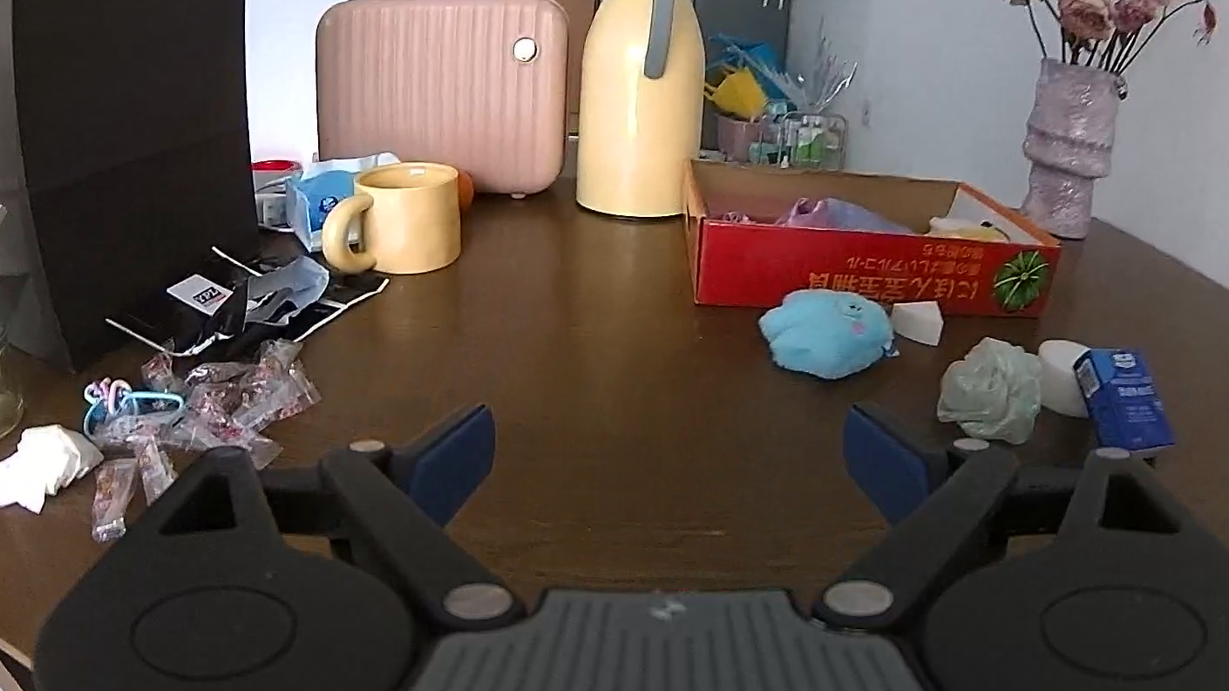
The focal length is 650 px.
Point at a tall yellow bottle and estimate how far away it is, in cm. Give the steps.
Pixel: (643, 55)
Endpoints: (583, 73), (703, 78)
Size in pixels = √((703 − 583)² + (78 − 73)²) = 120 px
True size ≈ 13.2 cm
Depth = focal length × true size / size in pixels = 650 × 13.2 / 120 = 71.5 cm
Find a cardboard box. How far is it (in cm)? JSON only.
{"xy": [741, 263], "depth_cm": 50.1}
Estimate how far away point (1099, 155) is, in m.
0.747
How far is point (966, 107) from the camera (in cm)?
148.4
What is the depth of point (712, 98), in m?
3.059
